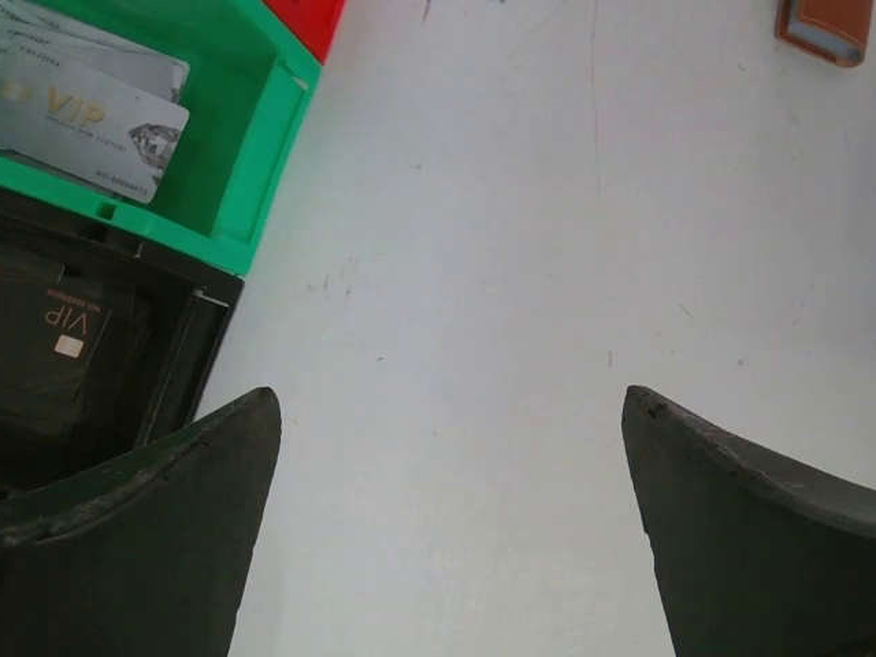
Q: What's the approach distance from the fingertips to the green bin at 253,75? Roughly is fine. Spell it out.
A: twenty-one centimetres
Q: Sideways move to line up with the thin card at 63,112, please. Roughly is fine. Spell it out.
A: left by nineteen centimetres
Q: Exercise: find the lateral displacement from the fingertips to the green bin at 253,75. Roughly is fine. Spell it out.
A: left by ten centimetres
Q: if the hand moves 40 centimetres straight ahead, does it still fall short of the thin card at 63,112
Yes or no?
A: no
